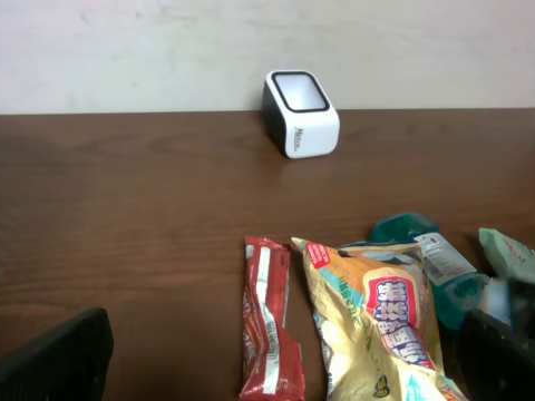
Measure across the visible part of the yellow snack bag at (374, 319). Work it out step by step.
Real span ≈ 10.2 cm
Edges: (318, 333), (433, 306)
Span in the image = √((433 - 318)² + (333 - 306)²) = 118 px
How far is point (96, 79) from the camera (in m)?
0.53
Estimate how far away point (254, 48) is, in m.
0.57
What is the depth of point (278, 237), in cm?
40.2
